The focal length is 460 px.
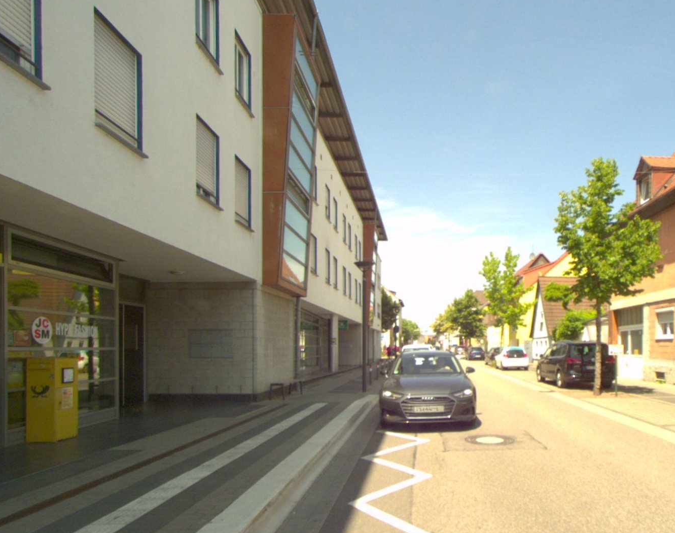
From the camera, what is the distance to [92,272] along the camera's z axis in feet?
30.9

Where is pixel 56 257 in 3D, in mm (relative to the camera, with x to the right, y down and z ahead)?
(-4436, -31, 8784)

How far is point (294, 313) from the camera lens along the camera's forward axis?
1521 cm

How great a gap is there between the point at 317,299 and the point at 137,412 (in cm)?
837

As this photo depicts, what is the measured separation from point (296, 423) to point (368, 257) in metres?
23.8

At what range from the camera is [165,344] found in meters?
12.3

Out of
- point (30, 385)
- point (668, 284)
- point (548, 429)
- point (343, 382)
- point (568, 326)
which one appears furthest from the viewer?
point (568, 326)

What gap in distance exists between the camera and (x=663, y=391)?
14.0m

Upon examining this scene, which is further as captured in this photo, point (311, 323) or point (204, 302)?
point (311, 323)

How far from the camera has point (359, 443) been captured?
305 inches

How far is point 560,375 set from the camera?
15.1 metres

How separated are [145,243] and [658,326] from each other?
17.6m

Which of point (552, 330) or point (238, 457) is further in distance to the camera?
point (552, 330)

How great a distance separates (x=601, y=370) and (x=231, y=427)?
10.7 metres

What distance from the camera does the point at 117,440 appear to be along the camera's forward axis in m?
8.03

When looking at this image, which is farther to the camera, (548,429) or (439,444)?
(548,429)

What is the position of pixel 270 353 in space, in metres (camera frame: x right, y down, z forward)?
(-1.70, 2.38, 12.82)

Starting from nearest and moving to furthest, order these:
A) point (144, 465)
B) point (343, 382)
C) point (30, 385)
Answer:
point (144, 465) → point (30, 385) → point (343, 382)

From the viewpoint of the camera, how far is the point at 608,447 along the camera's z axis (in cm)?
655

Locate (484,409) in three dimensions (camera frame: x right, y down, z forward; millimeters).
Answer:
(3811, 3667, 11094)

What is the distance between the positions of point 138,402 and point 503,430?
862 cm

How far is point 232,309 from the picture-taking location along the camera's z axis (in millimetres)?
12132

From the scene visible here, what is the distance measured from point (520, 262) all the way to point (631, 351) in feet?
43.9
